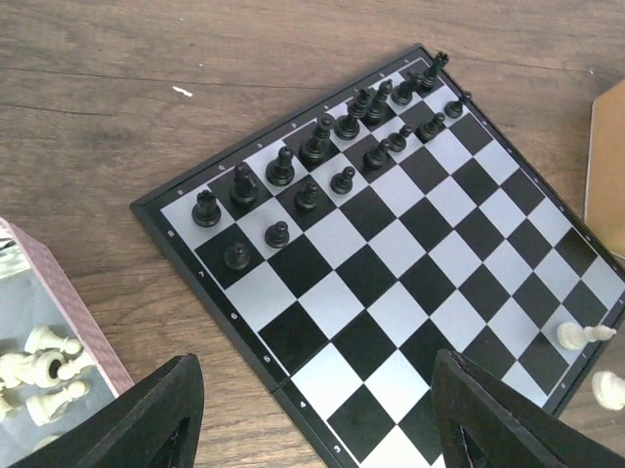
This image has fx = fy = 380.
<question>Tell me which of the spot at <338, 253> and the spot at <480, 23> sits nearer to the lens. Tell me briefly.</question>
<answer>Should be the spot at <338, 253>.</answer>
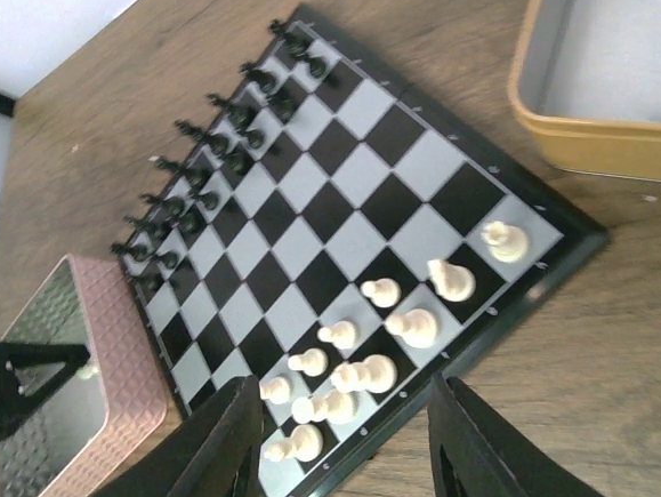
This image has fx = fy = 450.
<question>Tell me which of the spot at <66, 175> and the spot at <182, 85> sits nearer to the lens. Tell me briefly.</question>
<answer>Should be the spot at <182, 85>.</answer>
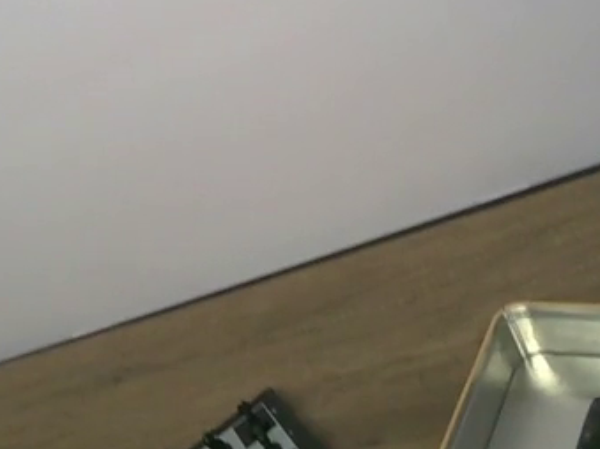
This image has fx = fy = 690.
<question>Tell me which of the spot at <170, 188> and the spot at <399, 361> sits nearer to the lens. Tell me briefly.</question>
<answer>Should be the spot at <399, 361>.</answer>
